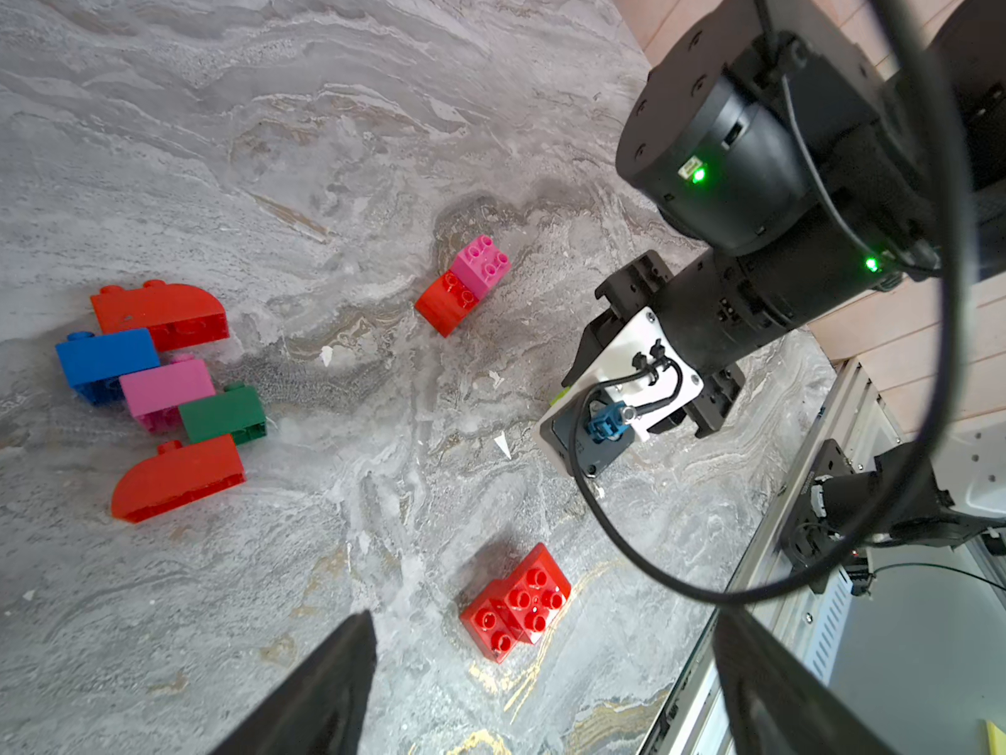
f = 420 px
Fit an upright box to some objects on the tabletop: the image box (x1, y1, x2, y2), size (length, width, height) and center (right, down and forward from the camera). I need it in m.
blue toy brick: [56, 329, 160, 405], [0.031, 0.025, 0.031], [-0.184, -0.006, 0.224] m
pink toy brick: [121, 355, 216, 433], [0.032, 0.022, 0.031], [-0.162, 0.010, 0.228] m
green toy brick: [179, 383, 266, 444], [0.031, 0.022, 0.032], [-0.141, 0.022, 0.233] m
red toy brick: [91, 280, 229, 352], [0.049, 0.025, 0.030], [-0.173, -0.027, 0.238] m
red toy brick: [460, 580, 515, 664], [0.040, 0.022, 0.021], [-0.011, 0.140, 0.256] m
red toy brick: [415, 271, 480, 338], [0.031, 0.030, 0.023], [-0.042, -0.049, 0.317] m
pink toy brick: [450, 235, 511, 300], [0.034, 0.031, 0.041], [-0.020, -0.071, 0.327] m

